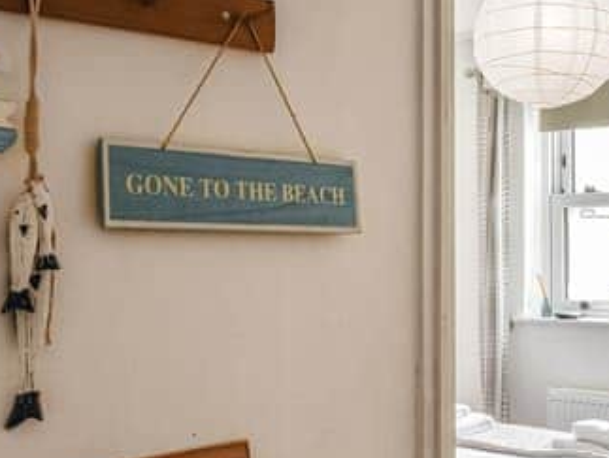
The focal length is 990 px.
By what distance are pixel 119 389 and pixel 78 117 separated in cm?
36

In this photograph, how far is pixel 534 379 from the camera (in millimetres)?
5079

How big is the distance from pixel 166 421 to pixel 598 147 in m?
4.12

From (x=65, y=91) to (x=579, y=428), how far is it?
118 inches

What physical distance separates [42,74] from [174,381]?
449 millimetres

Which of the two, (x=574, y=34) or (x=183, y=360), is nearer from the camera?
(x=183, y=360)

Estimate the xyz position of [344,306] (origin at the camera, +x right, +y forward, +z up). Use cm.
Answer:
(7, 162, -13)

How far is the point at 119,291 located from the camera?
52.4 inches

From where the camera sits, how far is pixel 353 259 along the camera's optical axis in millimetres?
1645

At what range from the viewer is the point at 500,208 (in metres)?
5.14

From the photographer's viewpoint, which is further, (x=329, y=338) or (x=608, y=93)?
(x=608, y=93)

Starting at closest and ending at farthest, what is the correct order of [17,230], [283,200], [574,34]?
[17,230] → [283,200] → [574,34]

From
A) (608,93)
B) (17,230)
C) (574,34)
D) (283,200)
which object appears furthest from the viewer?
(608,93)

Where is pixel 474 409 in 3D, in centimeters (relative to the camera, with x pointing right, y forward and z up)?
(90, 517, -96)

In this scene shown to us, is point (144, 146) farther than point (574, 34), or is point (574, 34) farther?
point (574, 34)

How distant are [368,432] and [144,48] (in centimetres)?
73

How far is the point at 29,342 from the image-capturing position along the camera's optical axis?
1231mm

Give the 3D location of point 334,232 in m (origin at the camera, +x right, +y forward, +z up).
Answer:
(0.05, 1.59, -0.01)

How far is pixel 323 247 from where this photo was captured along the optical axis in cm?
160

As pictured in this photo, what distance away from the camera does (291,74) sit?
1.56m

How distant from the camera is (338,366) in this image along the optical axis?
5.27ft

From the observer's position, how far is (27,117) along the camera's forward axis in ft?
4.07

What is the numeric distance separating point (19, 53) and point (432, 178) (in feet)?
2.61
